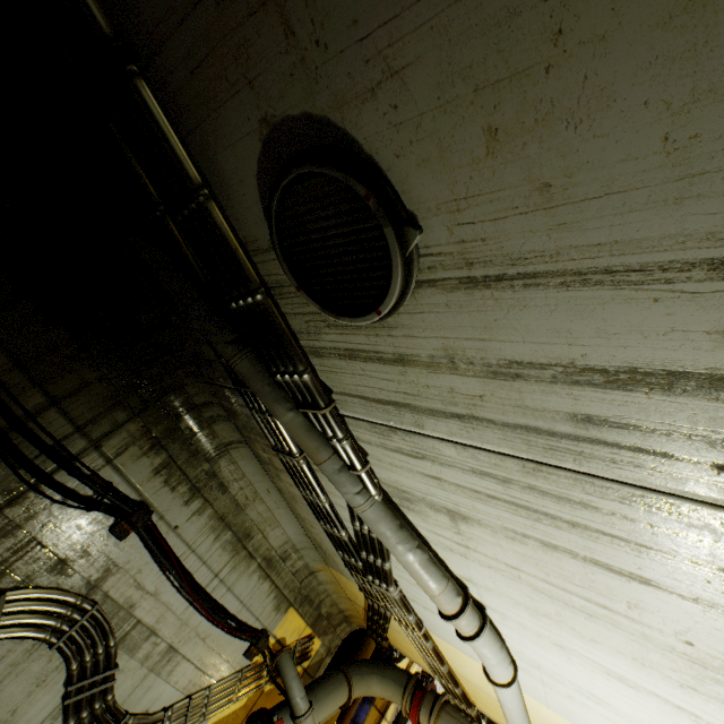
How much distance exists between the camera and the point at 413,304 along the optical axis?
5.58ft

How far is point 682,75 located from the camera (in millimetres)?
838

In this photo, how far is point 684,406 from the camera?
4.11ft

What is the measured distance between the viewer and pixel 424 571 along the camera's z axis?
296cm

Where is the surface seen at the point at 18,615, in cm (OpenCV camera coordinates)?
(-315, 233, 332)

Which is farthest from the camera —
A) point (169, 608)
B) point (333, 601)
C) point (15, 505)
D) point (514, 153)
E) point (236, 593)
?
point (333, 601)

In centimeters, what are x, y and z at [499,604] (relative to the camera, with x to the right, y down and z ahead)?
(114, 202, 301)

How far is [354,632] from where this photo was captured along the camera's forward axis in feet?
23.8

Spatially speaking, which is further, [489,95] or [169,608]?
[169,608]

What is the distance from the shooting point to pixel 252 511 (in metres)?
5.19

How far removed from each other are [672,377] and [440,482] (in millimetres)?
1537

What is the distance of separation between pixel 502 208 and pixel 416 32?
0.58 m

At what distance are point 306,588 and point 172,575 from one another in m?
2.56

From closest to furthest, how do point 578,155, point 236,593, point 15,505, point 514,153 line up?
point 578,155, point 514,153, point 15,505, point 236,593

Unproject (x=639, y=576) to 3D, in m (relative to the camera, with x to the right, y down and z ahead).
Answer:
(1.43, 1.10, 1.86)

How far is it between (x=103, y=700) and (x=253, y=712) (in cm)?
216

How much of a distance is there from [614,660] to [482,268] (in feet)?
9.50

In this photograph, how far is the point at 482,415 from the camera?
6.08 feet

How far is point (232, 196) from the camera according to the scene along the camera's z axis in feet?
6.59

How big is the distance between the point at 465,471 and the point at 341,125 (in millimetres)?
1917

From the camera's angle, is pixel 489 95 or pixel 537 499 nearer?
pixel 489 95

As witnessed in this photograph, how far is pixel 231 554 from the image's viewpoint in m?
5.00
